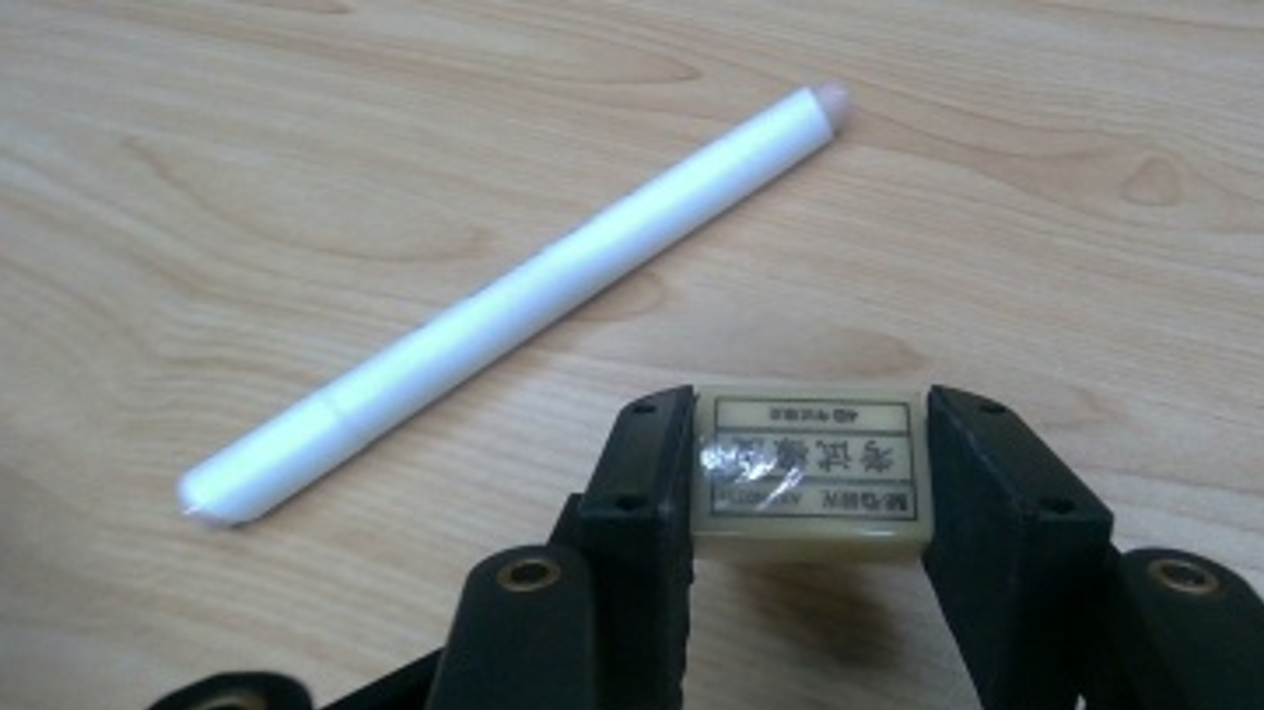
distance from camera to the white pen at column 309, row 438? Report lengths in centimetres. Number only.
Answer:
12.9
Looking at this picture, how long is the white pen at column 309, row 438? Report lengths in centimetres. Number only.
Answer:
14.5
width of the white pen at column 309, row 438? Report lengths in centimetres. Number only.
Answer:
1.1
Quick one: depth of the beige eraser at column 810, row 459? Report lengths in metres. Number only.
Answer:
0.089
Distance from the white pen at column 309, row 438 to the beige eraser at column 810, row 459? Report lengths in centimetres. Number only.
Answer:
9.0
